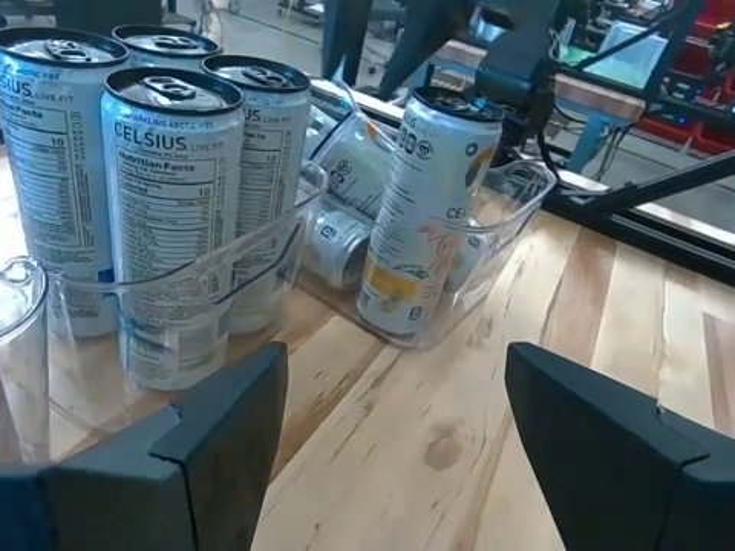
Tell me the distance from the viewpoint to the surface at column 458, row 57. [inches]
58.9 inches
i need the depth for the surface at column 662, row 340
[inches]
16.5 inches
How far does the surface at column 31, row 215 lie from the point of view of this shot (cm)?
23.6 centimeters
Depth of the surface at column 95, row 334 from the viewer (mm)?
282 millimeters
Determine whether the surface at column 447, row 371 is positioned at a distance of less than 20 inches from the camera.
Yes
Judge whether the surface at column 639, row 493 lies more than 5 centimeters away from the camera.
Yes
